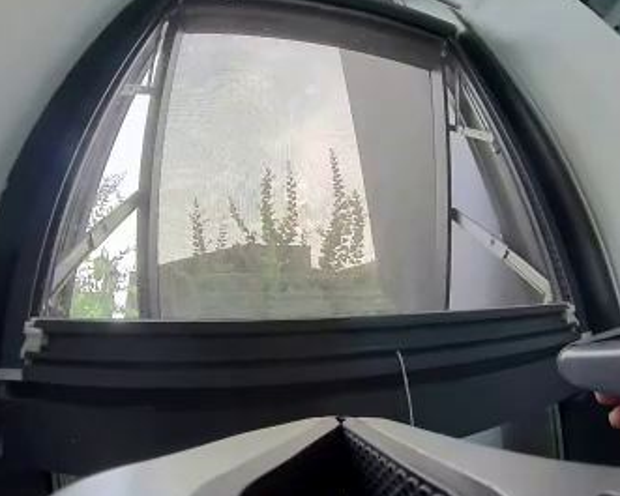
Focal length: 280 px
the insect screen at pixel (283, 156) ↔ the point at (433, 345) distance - 49.6 cm
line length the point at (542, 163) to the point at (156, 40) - 77.8 cm
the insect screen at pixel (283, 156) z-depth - 60.7 cm
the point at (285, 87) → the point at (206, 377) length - 61.9 cm
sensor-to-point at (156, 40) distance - 49.1 cm
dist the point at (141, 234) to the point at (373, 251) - 48.6 cm
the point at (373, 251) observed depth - 63.5 cm
